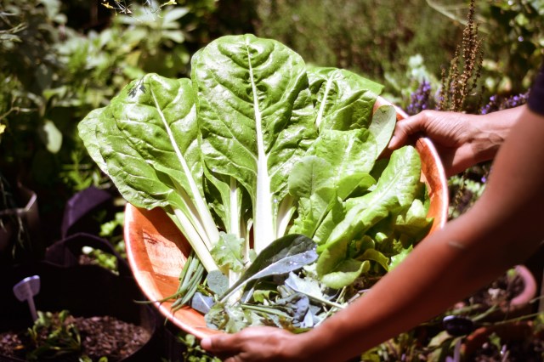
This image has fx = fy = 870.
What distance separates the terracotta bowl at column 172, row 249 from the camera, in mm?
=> 1125 mm
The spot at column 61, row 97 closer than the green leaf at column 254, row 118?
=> no
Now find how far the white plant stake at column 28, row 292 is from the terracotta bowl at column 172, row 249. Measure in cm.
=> 26.1 cm
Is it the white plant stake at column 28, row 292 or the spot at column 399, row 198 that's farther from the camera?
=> the white plant stake at column 28, row 292
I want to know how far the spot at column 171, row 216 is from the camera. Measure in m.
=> 1.124 m
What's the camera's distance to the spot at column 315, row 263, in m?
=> 1.023 m
